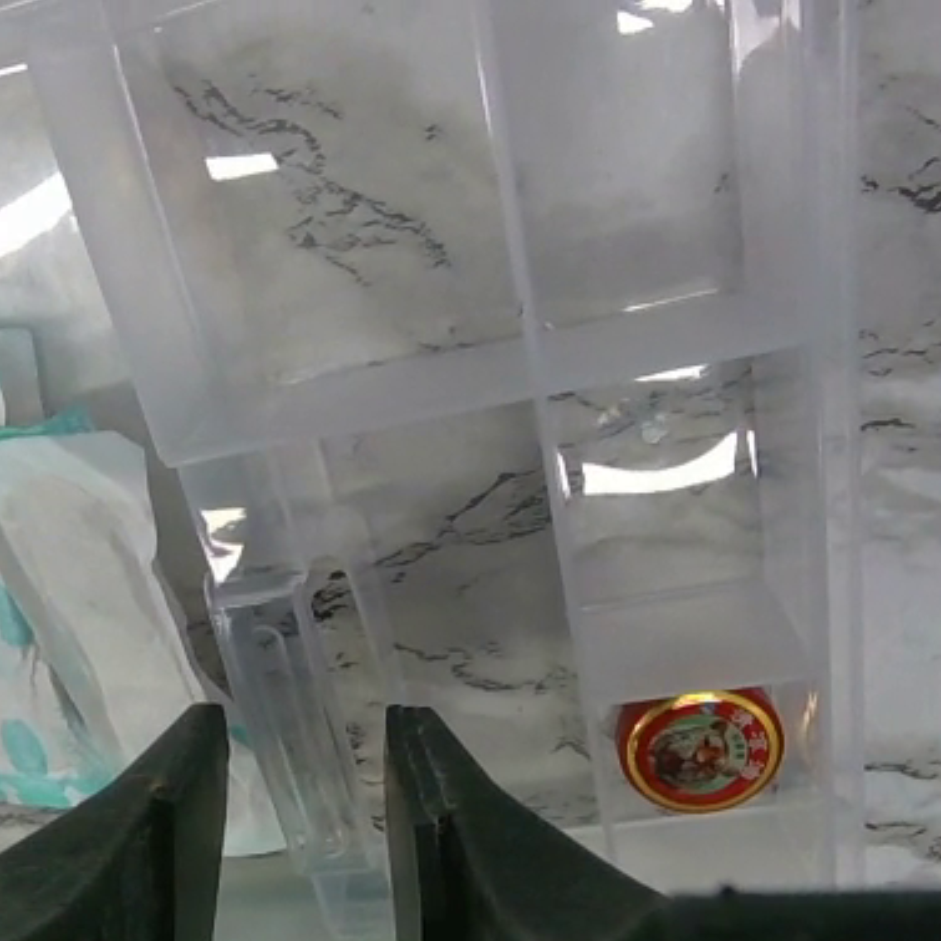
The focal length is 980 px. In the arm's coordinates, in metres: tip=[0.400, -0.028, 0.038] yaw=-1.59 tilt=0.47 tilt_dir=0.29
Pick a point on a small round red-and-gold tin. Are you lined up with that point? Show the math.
Small round red-and-gold tin: pixel (703, 750)
Spot straight below the gripper: (326, 658)
Offset right in the image ≈ 0.061 m
Offset up in the image ≈ -0.008 m
Image right, in the arm's axes = (cos(yaw), sin(yaw)) = (cos(-1.59), sin(-1.59)) = (-0.019, -1.000)
Image up, in the arm's axes = (-sin(yaw), cos(yaw)) = (1.000, -0.019)
Move = offset right × image right + offset up × image up = 0.061 × (-0.019, -1.000) + (-0.008) × (1.000, -0.019) = (-0.009, -0.061) m
New position = tip + move = (0.400, -0.028) + (-0.009, -0.061) = (0.391, -0.089) m
Length of the move = √((-0.009)² + (-0.061)²) = 0.062 m
Lined up (within 0.02 m)? 0.062 ≥ 0.02, so no
